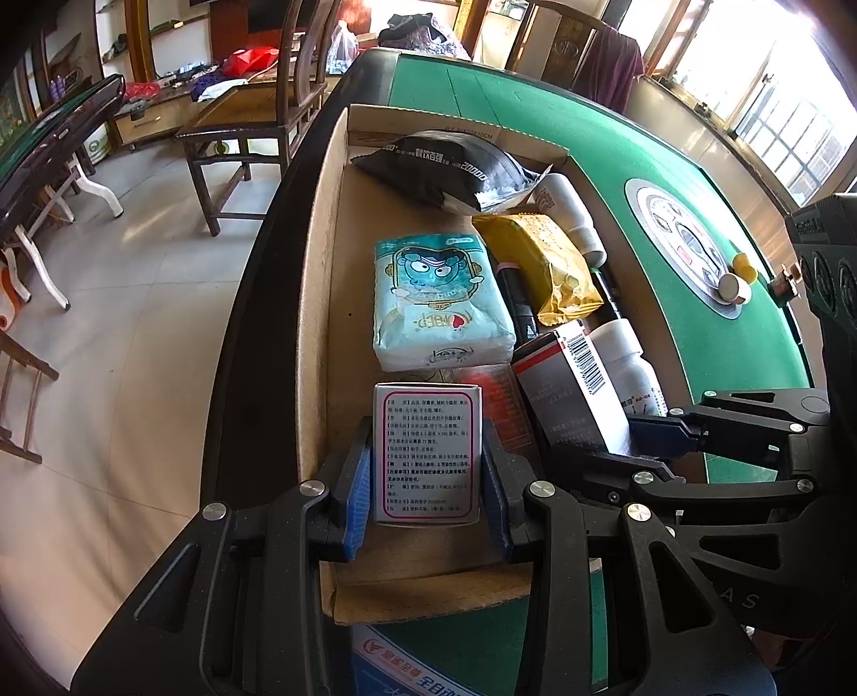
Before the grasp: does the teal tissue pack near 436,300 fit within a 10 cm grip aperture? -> Yes.
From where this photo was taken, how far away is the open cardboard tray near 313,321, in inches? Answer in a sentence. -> Relative to the camera, the open cardboard tray near 313,321 sits at a depth of 5.1 in.
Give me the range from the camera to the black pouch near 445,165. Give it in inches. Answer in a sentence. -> In this image, the depth of the black pouch near 445,165 is roughly 6.4 in.
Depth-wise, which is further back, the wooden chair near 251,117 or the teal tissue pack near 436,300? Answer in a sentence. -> Of the pair the wooden chair near 251,117 and the teal tissue pack near 436,300, the one farther out is the wooden chair.
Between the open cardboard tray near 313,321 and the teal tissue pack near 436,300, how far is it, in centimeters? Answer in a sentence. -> The vector from the teal tissue pack near 436,300 to the open cardboard tray near 313,321 has a length of 5.1 cm.
